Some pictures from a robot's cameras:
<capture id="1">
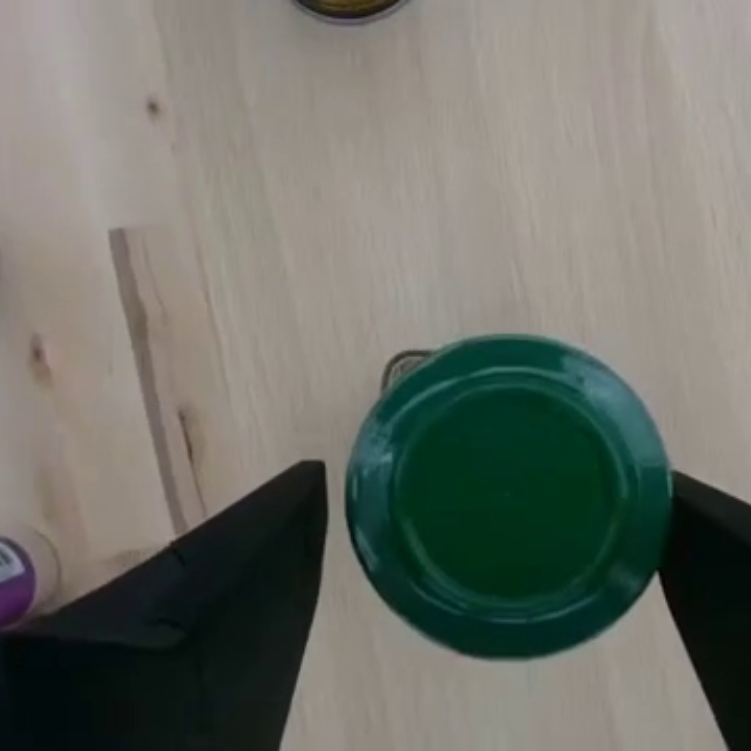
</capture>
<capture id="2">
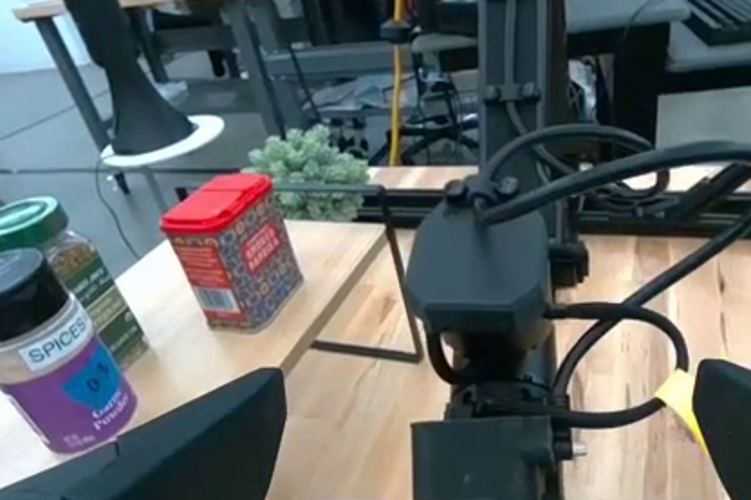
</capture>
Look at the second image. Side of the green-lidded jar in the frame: left.
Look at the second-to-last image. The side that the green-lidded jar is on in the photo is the right.
